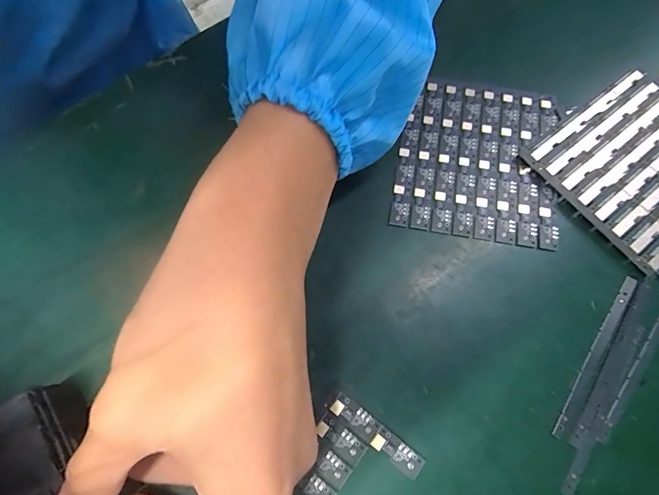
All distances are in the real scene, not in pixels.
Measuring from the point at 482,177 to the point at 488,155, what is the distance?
0.01 metres

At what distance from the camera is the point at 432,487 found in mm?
180

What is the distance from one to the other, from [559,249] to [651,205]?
0.06 meters

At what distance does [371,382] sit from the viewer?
7.59 inches

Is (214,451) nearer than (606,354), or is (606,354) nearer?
(214,451)

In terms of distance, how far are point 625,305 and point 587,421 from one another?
65 millimetres

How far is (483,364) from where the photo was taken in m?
0.20

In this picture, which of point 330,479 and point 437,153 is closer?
point 330,479

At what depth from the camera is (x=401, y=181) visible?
0.23 metres

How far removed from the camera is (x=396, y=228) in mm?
216

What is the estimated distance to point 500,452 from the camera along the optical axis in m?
0.18

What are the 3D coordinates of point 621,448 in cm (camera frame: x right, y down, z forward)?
(14.3, 9.8, 18.1)

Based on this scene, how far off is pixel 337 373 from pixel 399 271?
0.06m

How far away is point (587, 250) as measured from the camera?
0.684ft

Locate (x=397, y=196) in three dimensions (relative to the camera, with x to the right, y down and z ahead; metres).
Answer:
(0.040, -0.030, 0.221)

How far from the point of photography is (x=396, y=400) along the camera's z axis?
19.0cm

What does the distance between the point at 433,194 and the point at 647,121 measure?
14.2 centimetres

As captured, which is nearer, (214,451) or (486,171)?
(214,451)

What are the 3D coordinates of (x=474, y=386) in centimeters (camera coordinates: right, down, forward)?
(7.5, 7.2, 19.3)

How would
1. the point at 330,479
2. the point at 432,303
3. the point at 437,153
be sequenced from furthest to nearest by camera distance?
the point at 437,153, the point at 432,303, the point at 330,479

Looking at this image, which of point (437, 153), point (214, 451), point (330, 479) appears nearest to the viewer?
point (214, 451)

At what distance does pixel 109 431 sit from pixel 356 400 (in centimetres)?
10.6

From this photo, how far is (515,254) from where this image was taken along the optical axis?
211mm
